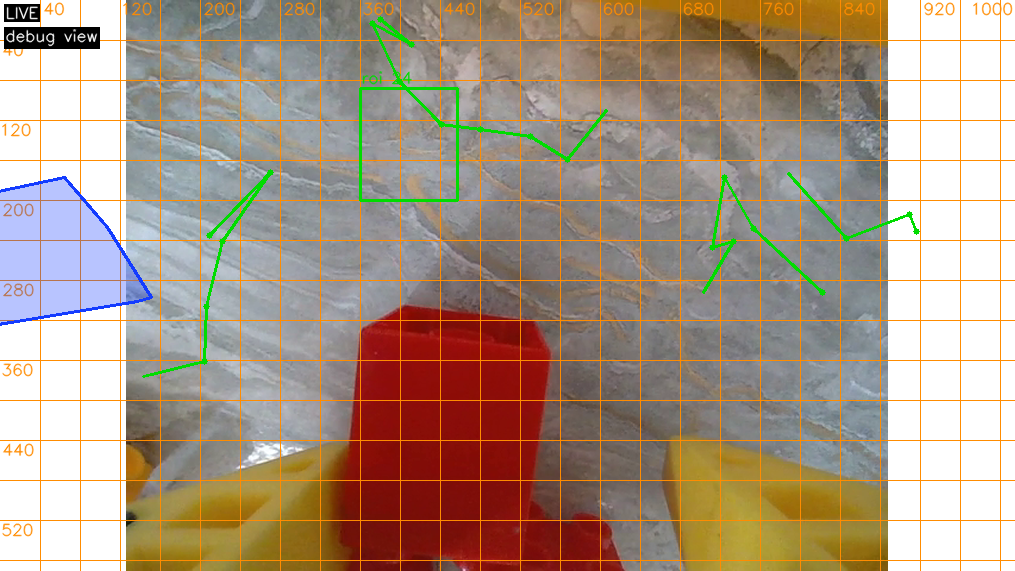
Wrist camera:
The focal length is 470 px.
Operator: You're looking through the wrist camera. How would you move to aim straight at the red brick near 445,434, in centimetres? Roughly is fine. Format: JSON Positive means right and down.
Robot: {"right_cm": -1, "down_cm": -2}
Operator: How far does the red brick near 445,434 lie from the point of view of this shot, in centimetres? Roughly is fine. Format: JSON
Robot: {"result_cm": 7}
